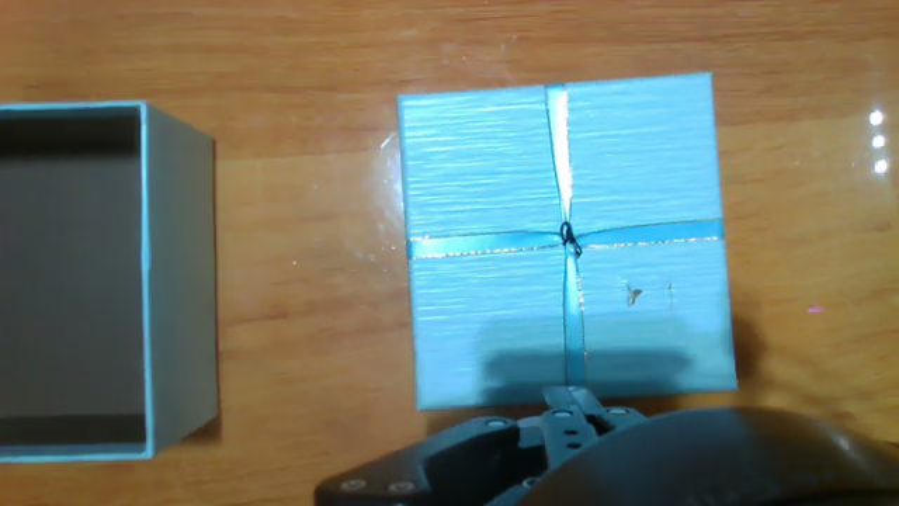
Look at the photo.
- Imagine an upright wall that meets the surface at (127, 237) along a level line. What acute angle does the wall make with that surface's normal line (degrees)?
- 1 degree
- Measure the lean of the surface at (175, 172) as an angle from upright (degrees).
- 1 degree
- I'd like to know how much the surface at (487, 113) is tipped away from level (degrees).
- 2 degrees
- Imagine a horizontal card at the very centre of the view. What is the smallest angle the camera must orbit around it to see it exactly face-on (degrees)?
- 3 degrees
